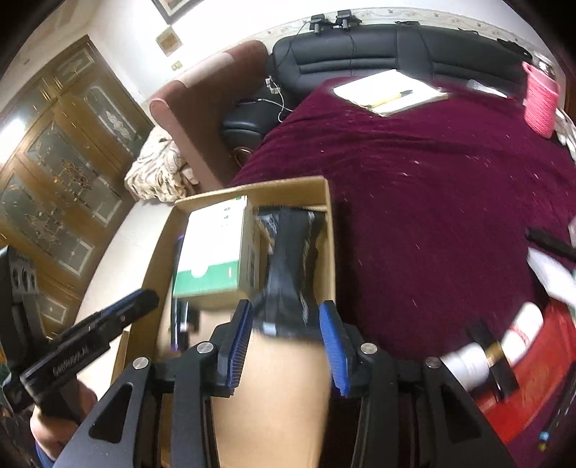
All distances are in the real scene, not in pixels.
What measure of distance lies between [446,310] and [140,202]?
3008 mm

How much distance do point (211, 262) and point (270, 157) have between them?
20.8 centimetres

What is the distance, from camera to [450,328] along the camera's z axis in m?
0.135

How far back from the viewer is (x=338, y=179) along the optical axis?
0.839 ft

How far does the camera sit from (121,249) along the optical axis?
196.2 cm

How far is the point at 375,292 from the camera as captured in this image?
17.6 centimetres

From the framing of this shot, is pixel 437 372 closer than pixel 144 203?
Yes

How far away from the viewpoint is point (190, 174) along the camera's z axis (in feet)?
4.406

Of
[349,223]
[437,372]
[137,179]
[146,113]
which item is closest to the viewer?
[437,372]

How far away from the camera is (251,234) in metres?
0.205

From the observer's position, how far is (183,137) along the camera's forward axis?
3.310ft

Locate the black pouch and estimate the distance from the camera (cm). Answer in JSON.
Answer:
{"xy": [291, 259], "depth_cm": 17.1}

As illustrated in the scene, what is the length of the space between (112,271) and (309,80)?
8.188ft

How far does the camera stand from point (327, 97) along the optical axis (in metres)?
0.389

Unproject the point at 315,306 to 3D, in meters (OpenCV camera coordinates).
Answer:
(0.023, 0.043, 0.159)

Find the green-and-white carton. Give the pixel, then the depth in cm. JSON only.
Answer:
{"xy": [212, 248], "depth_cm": 19.5}

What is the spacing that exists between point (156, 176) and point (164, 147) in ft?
1.471

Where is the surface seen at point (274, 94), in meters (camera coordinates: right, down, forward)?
(-0.062, -0.956, 1.137)

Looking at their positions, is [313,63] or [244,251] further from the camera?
[313,63]
